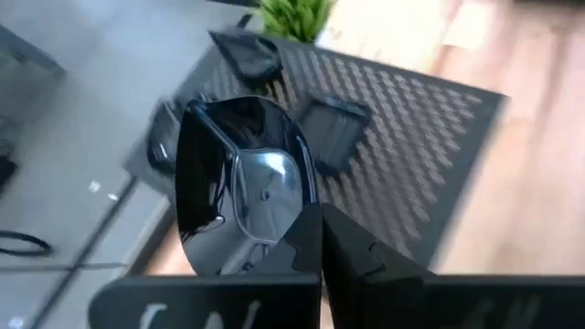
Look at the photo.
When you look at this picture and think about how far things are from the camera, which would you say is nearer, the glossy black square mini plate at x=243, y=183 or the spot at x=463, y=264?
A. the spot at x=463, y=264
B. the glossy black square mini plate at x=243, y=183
B.
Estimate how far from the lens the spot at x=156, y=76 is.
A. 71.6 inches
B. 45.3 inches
A.
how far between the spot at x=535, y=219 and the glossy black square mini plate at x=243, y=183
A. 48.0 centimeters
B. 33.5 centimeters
B.
